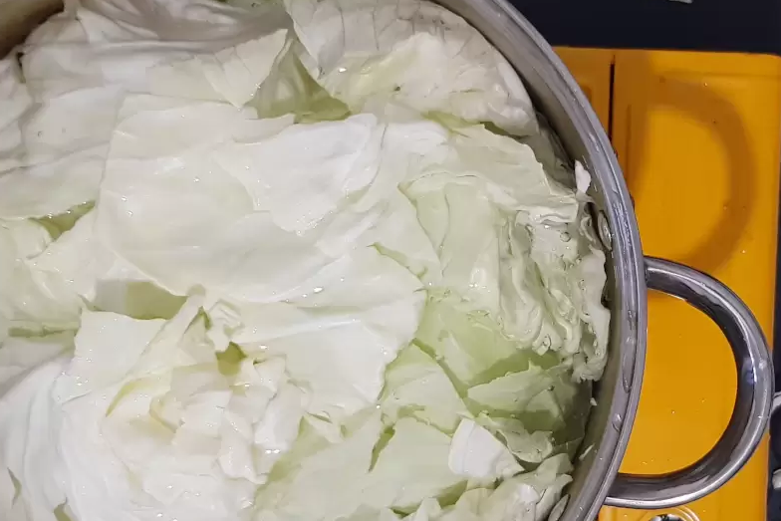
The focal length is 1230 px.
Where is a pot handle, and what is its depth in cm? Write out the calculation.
Location: (740, 411)
Endpoints: (689, 501), (724, 284)
Span in the image = √((724 − 689)² + (501 − 284)²) = 220 px
Real span ≈ 8.0 cm
Distance from the camera = focal length × real span / span in the image = 1230 × 8.0 / 220 = 44.7 cm
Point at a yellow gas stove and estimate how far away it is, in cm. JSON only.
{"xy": [689, 364], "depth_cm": 52.8}
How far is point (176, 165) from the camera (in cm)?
41.4
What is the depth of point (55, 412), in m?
0.417
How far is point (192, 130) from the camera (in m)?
0.414
